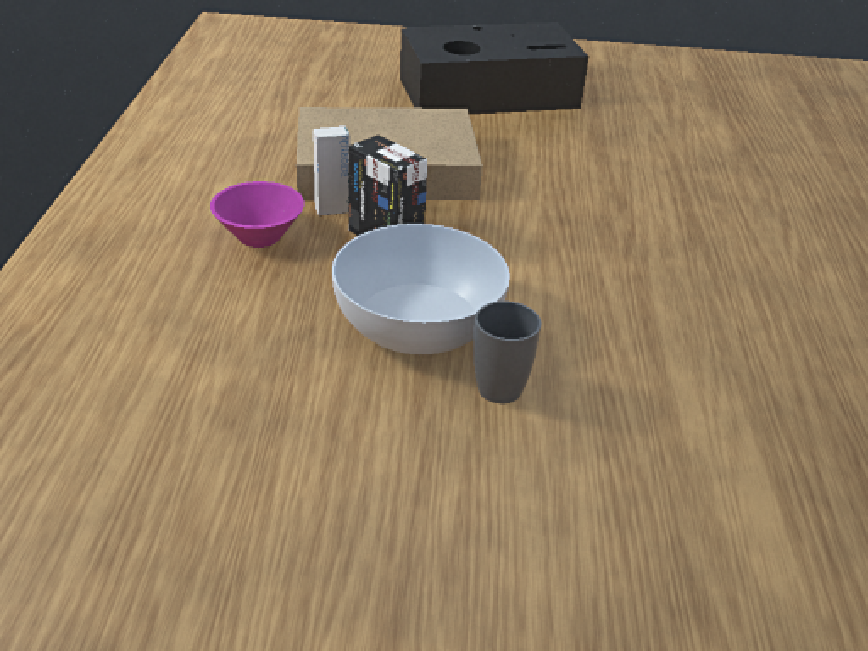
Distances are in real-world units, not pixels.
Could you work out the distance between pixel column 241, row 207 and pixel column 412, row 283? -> 0.19 m
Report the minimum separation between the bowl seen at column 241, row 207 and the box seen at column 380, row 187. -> 0.04 m
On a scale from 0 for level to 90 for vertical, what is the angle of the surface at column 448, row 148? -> 0°
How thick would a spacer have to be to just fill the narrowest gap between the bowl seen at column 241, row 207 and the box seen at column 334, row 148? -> 0.02 m
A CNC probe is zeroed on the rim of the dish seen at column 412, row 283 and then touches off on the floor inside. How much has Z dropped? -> 0.05 m
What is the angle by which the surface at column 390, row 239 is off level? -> 82°
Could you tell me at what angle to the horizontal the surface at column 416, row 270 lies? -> 50°
